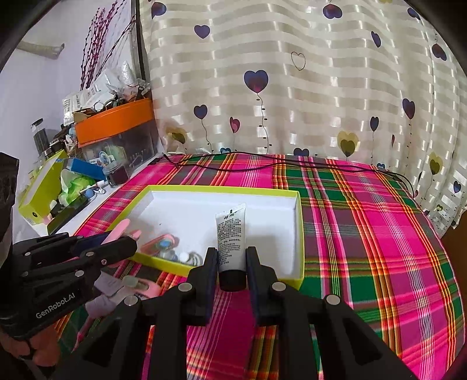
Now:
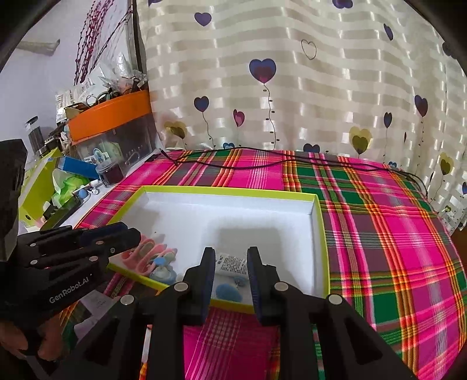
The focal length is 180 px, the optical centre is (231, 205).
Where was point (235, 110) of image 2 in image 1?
[232, 118]
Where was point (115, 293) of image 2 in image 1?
[124, 274]
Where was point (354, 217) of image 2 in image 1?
[335, 211]
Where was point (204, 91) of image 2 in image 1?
[203, 100]
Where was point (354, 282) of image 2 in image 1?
[331, 266]
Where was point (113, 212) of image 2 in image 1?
[120, 209]
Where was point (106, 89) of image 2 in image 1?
[113, 96]
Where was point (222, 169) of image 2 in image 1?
[218, 172]
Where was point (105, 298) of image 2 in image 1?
[115, 279]
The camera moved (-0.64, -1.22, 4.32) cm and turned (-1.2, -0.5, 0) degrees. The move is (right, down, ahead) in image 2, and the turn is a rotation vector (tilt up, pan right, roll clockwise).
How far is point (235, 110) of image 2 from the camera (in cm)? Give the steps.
In image 1: (232, 118)
Lens distortion: too large to triangulate
Depth ≈ 43.4 cm
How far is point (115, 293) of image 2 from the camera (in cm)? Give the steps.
In image 1: (124, 274)
Lens distortion: too large to triangulate
Depth ≈ 16.6 cm
